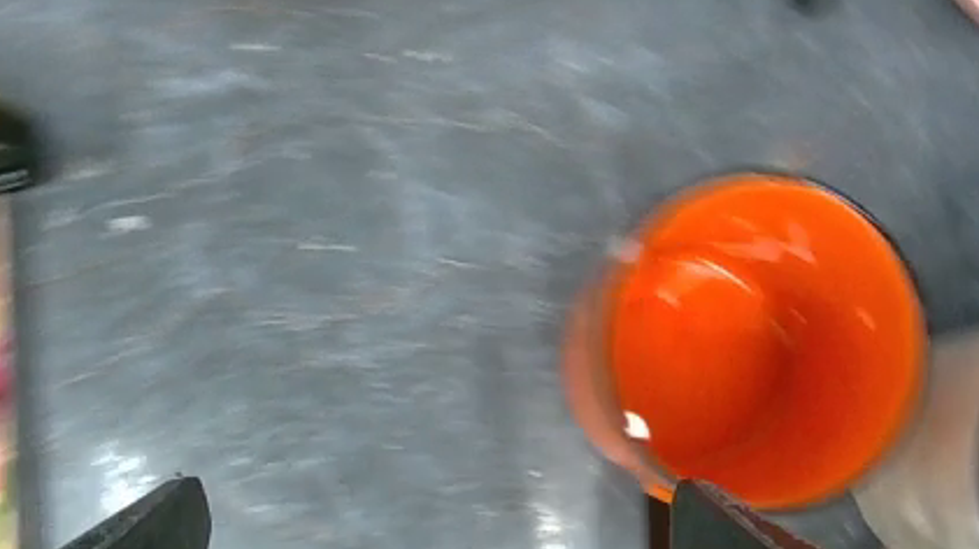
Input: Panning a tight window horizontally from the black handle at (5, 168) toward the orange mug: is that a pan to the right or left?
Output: right
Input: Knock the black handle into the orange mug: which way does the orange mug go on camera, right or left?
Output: right
